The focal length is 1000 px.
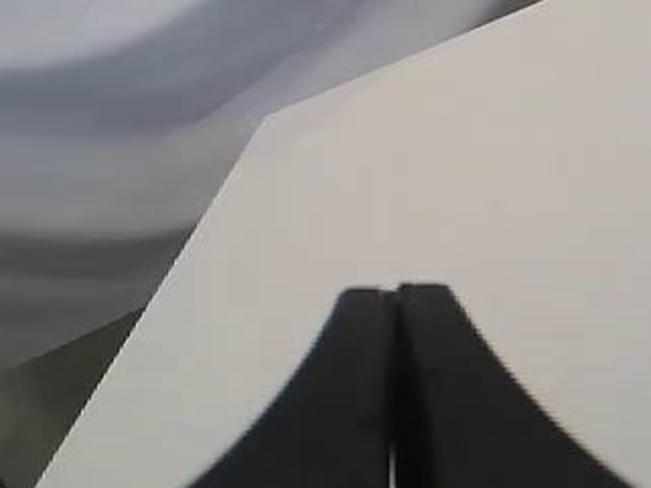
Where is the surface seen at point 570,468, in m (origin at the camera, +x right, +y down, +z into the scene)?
(0.019, 0.017, 0.079)

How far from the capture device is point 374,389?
9.2 centimetres

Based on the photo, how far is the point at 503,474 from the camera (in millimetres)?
76

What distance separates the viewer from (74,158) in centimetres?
60.3

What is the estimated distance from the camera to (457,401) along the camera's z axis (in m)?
0.09

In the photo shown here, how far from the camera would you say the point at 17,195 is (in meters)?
0.63

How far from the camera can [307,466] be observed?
0.08 metres

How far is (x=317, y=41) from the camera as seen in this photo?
52.4 cm

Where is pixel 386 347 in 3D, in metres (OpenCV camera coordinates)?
(0.006, 0.010, 0.100)

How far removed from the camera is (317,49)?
52.7cm

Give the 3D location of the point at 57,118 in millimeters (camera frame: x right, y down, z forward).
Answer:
(-153, -73, 580)

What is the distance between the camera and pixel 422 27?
50.8cm
